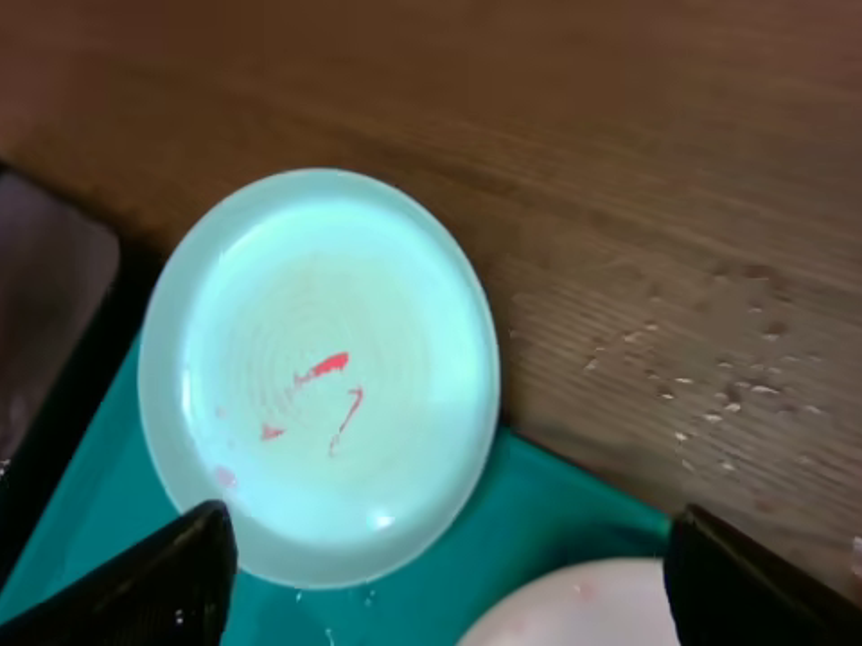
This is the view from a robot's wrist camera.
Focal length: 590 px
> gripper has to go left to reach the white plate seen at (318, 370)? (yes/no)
yes
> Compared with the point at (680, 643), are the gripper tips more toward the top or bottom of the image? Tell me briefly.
The gripper tips are closer to the top edge than the point at (680, 643).
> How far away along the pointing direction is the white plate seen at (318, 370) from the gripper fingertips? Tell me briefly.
0.171m along the approach axis.
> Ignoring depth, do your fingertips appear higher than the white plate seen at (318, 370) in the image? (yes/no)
No.
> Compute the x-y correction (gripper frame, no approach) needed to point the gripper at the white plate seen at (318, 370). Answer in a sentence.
Move 0.062m to the left and 0.066m down.
